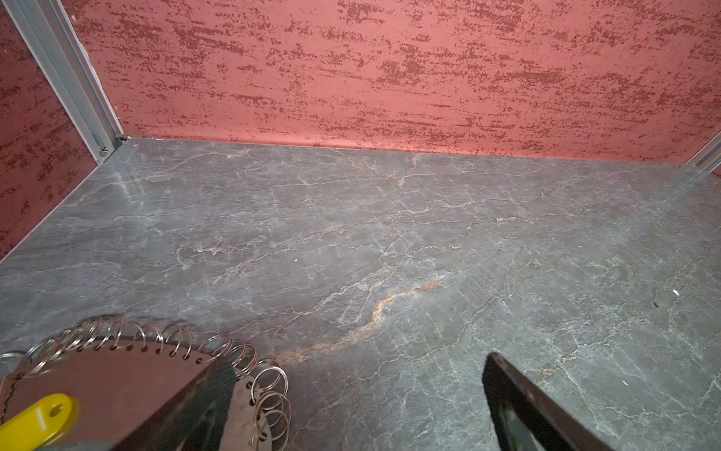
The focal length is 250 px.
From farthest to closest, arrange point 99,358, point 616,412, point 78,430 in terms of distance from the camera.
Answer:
point 616,412
point 99,358
point 78,430

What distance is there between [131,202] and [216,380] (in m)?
0.28

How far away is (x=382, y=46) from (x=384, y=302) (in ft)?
1.07

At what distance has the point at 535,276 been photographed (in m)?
0.28

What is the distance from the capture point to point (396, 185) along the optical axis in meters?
0.36

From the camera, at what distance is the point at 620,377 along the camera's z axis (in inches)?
8.24

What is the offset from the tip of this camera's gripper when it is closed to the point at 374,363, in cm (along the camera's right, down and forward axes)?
(1.4, 4.8, 9.7)

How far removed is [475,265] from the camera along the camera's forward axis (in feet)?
0.91

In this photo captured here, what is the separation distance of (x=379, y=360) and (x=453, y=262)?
132 mm

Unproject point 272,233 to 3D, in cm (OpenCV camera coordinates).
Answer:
(-9.0, 1.0, 26.8)

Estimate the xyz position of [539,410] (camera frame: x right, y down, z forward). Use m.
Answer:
(0.048, 0.046, 0.068)

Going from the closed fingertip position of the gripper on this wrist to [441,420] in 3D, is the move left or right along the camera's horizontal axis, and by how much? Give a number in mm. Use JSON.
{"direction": "right", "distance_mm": 57}

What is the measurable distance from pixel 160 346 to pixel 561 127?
66.3 cm

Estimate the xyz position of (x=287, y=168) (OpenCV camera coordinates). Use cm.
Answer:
(-9.9, -7.2, 35.5)

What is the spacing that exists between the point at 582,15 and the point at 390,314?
48.4 centimetres

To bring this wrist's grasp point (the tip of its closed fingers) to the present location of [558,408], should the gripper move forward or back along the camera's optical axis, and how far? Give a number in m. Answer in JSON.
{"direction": "back", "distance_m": 0.026}

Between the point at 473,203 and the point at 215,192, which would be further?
the point at 473,203

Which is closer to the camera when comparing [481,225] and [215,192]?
[215,192]

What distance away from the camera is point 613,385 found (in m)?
0.20

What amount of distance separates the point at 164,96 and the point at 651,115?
2.844 feet

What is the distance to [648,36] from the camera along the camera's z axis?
39.8 centimetres

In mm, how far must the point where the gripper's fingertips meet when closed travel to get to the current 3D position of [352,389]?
102

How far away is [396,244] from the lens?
28.2cm

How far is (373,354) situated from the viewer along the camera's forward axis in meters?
0.20

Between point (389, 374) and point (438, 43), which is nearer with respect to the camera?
point (389, 374)

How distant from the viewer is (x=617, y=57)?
0.41 m

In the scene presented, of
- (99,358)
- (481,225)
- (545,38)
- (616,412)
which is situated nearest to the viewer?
(99,358)
